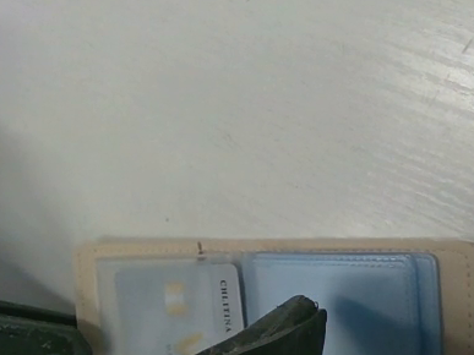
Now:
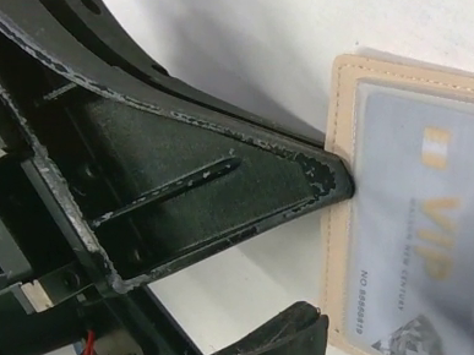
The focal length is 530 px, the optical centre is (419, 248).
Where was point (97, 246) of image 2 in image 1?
out of view
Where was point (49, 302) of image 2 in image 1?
out of view
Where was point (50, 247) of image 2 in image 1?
out of view
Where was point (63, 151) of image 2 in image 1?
out of view
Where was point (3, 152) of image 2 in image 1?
out of view
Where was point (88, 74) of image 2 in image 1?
out of view
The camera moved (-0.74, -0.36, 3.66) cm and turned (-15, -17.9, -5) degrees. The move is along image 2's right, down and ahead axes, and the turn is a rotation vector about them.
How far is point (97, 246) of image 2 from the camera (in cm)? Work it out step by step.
Match in image 1: out of view, so can't triangulate
Estimated depth ≈ 16.4 cm
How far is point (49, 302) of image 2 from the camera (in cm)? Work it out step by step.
Match in image 1: out of view, so can't triangulate
Estimated depth ≈ 15.6 cm
